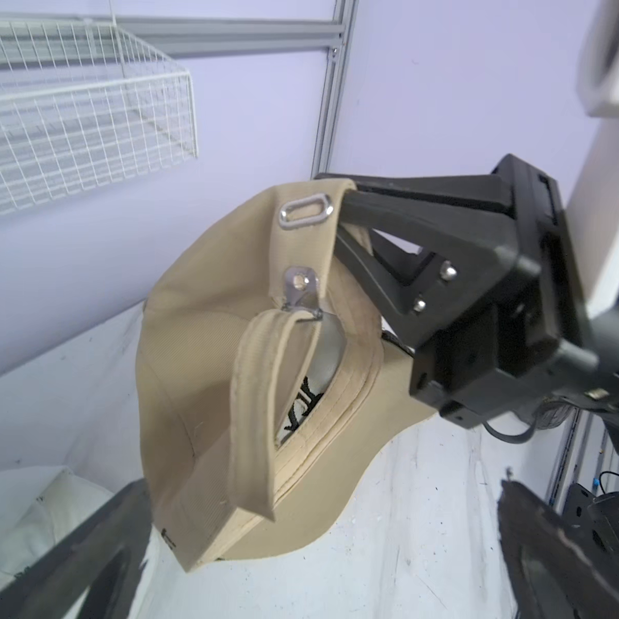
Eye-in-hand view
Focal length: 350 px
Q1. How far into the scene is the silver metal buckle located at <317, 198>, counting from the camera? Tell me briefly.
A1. Looks like 13.7 centimeters.

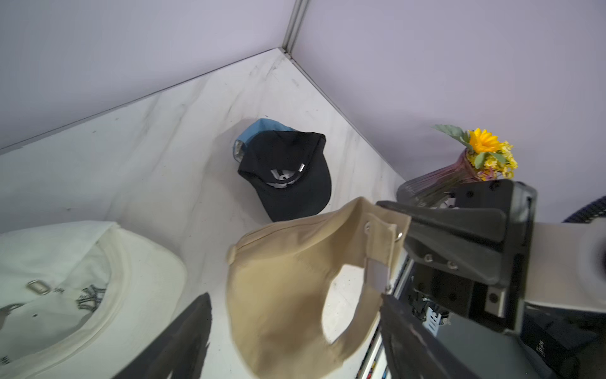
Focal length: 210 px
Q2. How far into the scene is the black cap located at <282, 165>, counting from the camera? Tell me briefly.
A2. Looks like 52.8 centimeters.

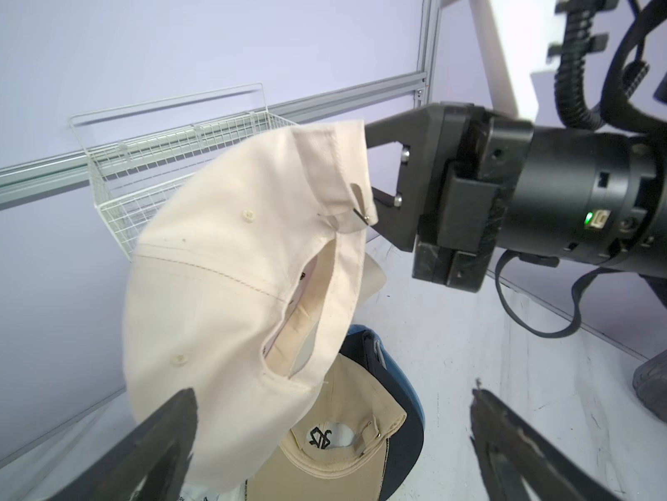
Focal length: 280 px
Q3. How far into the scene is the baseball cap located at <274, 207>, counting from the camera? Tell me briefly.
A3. Looks like 15.8 centimeters.

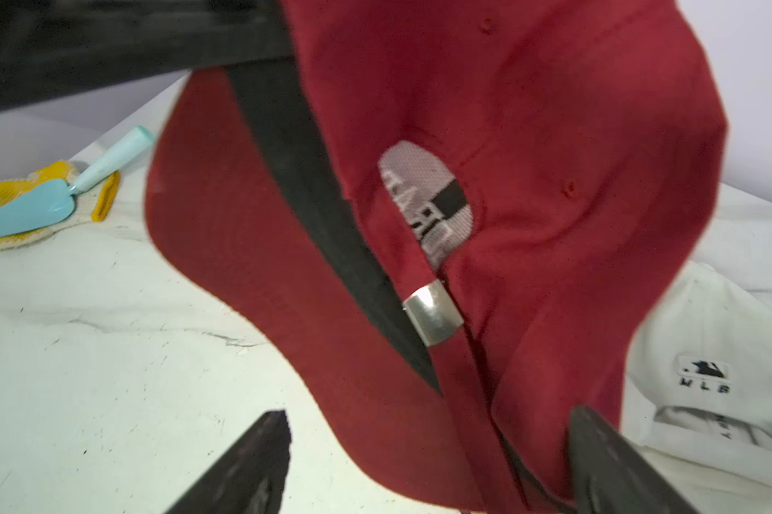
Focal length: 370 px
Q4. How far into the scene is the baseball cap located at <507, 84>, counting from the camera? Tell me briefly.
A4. Looks like 13.7 centimeters.

